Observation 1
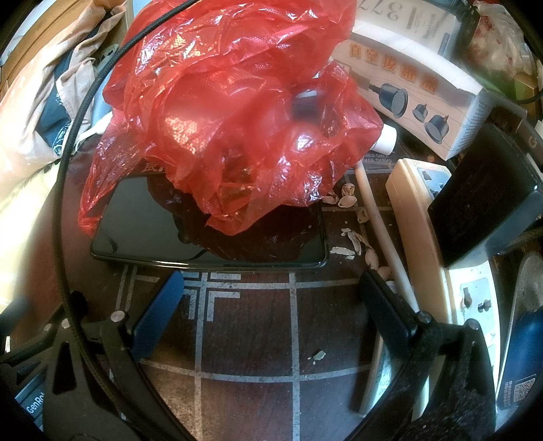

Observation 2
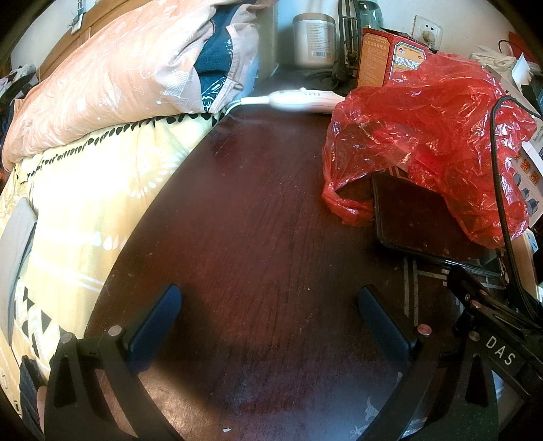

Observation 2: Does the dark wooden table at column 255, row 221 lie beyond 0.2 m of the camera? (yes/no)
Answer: no
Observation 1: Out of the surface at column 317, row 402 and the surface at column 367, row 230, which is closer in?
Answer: the surface at column 317, row 402
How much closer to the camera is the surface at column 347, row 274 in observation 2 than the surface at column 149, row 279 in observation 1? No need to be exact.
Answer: 0.03 m
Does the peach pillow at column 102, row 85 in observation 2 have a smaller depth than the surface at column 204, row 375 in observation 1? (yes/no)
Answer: no
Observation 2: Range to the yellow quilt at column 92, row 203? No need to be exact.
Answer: around 0.21 m
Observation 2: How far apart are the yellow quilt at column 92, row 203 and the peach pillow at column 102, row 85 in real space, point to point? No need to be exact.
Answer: around 0.14 m
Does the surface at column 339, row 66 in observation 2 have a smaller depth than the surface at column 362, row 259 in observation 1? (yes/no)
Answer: no
